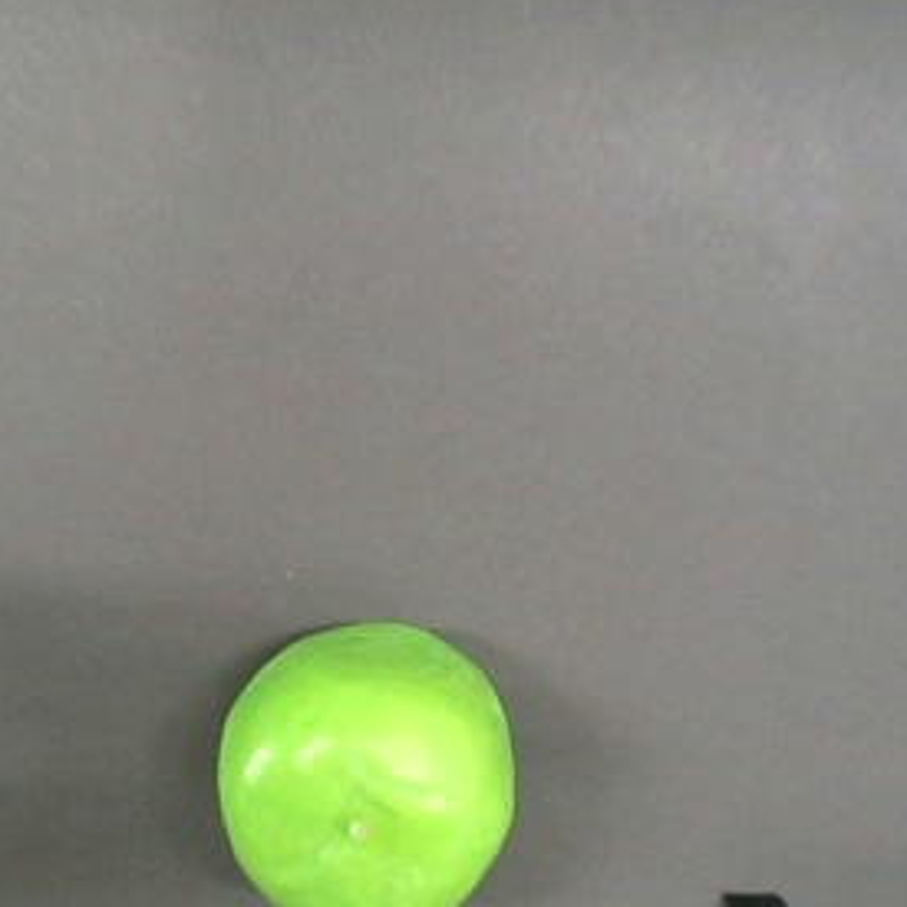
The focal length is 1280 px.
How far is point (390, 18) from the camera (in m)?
0.347
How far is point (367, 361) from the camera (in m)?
0.359
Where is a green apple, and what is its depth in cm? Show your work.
Pixel: (367, 780)
Endpoints: (219, 780), (512, 780)
Size in the image = 512 - 219 = 293 px
Physical size ≈ 7.3 cm
Depth = focal length · physical size / size in the image = 1280 · 7.3 / 293 = 31.9 cm
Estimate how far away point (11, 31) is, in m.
0.349
